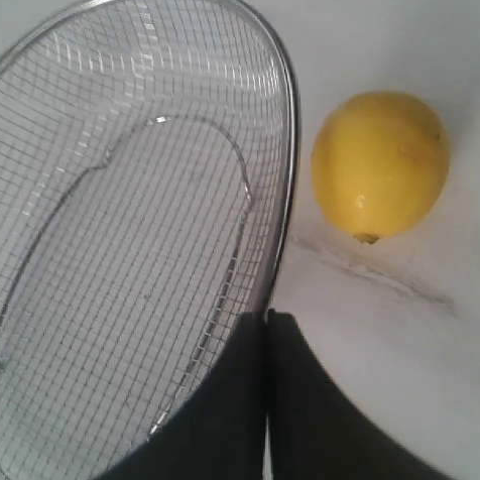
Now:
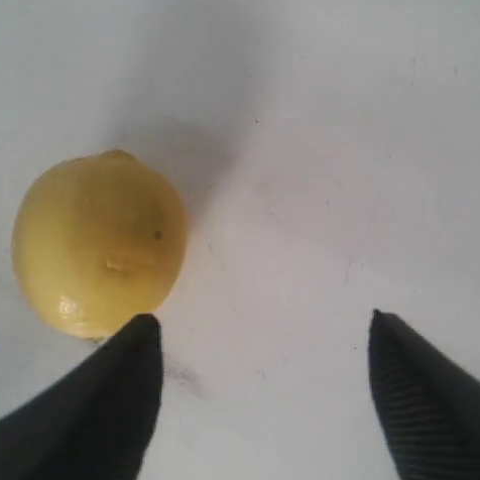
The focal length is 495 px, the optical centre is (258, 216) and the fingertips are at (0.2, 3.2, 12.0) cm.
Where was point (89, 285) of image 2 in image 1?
[385, 170]
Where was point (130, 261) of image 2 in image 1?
[417, 151]
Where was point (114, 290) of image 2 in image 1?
[404, 172]
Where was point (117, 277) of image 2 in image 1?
[407, 160]
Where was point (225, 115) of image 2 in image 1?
[465, 84]
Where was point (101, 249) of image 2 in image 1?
[397, 140]
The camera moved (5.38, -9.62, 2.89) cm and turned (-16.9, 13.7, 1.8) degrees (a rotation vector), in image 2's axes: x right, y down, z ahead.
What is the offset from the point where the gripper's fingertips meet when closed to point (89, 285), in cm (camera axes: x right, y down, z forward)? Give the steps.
Match in image 1: (385, 170)
Lens distortion: small
Corrected for the turn = (385, 170) rotated by (16.9, -13.7, -1.8) degrees = (264, 15)
Shift in y = 15 - 285 = -270 px
Pixels from centre = 15 - 216 = -201 px
Depth = (focal length × move down - pixels from centre × move ahead) / shift = (495 × (-9.62) - (-201) × 2.89) / (-270) = (-4761.9 - (-580.89)) / (-270) = -4181.01 / (-270) = 15.5 cm
Right of the camera = (x - centre x) × depth / focal length = (89 - 258) × 15.5 / 495 = -5.3 cm
Down from the camera = (y - centre y) × depth / focal length = (285 - 216) × 15.5 / 495 = 2.2 cm
From the fingertips = (right, down, depth) - fingertips = (-5.3, 2.2, 15.5) - (0.2, 3.2, 12.0) = (-5.5, -1.0, 3.5) cm
Between the fingers? no
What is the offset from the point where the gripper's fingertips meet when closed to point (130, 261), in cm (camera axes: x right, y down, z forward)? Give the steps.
Match in image 1: (417, 151)
Lens distortion: small
Corrected for the turn = (417, 151) rotated by (16.9, -13.7, -1.8) degrees = (296, -5)
Shift in y = -5 - 261 = -266 px
Pixels from centre = -5 - 216 = -221 px
Depth = (focal length × move down - pixels from centre × move ahead) / shift = (495 × (-9.62) - (-221) × 2.89) / (-266) = (-4761.9 - (-638.69)) / (-266) = -4123.21 / (-266) = 15.5 cm
Right of the camera = (x - centre x) × depth / focal length = (130 - 258) × 15.5 / 495 = -4.0 cm
Down from the camera = (y - centre y) × depth / focal length = (261 - 216) × 15.5 / 495 = 1.4 cm
From the fingertips = (right, down, depth) - fingertips = (-4.0, 1.4, 15.5) - (0.2, 3.2, 12.0) = (-4.2, -1.8, 3.5) cm
Between the fingers? no
